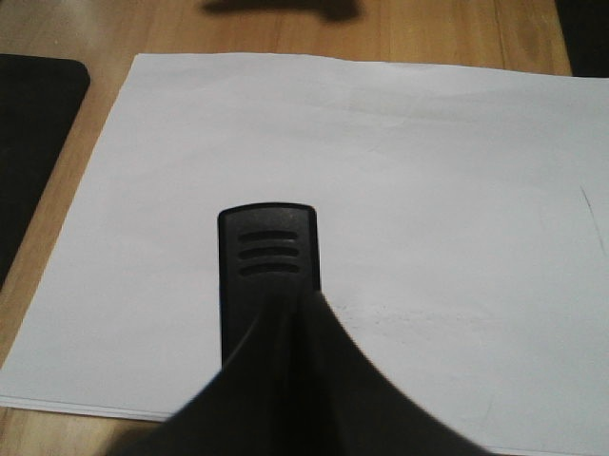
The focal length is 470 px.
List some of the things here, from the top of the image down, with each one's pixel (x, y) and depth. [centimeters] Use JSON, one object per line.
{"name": "black flat pad", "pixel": [584, 23], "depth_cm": 30.3}
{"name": "black flat pad", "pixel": [41, 98], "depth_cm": 29.2}
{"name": "white paper sheet", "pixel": [463, 212], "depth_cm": 24.3}

